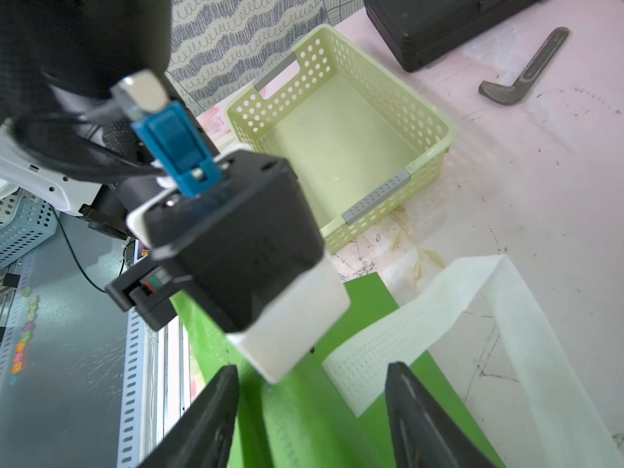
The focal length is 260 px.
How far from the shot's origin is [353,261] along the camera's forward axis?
0.351 meters

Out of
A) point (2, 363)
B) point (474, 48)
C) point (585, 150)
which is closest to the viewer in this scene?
point (585, 150)

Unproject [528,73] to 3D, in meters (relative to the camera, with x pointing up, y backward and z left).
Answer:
(0.193, -0.337, -0.279)

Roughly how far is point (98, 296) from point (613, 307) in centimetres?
75.3

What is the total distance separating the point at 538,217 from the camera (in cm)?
29.1

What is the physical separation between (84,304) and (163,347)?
0.248 meters

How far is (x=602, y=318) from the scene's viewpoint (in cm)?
24.6

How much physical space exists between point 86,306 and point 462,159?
2.308 feet

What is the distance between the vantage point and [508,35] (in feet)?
1.228

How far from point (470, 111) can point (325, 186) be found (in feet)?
0.721

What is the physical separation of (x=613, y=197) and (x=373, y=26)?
0.434 metres

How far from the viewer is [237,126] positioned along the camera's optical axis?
434 millimetres

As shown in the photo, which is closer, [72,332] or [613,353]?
[613,353]

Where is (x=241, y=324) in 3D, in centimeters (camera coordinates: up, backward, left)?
(-1.9, -6.0, 1.6)

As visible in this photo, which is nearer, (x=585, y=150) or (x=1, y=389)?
(x=585, y=150)

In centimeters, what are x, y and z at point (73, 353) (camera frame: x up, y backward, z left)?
(-20.8, -48.5, 44.4)

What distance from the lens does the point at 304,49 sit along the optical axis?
1.383 ft

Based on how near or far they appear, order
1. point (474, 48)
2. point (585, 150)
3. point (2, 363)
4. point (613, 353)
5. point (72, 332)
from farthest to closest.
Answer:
point (2, 363) → point (72, 332) → point (474, 48) → point (585, 150) → point (613, 353)

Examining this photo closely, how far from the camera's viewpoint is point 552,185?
0.295 m

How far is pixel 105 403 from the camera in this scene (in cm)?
42.2

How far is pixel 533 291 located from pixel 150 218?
0.342m

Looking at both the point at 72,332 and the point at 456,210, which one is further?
the point at 72,332

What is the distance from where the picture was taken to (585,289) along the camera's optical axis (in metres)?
0.257
